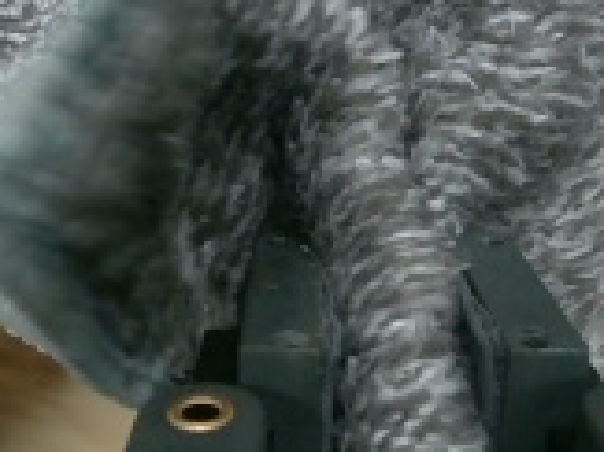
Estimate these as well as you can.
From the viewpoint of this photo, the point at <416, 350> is 8.7 cm away.
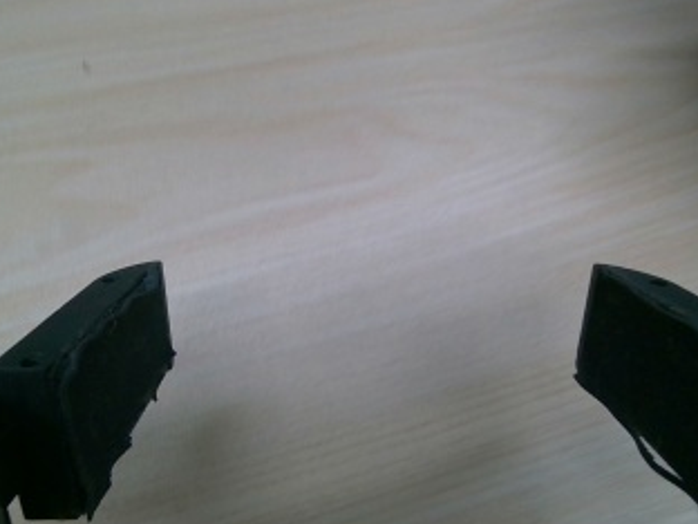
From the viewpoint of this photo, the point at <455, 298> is 12.9 cm away.
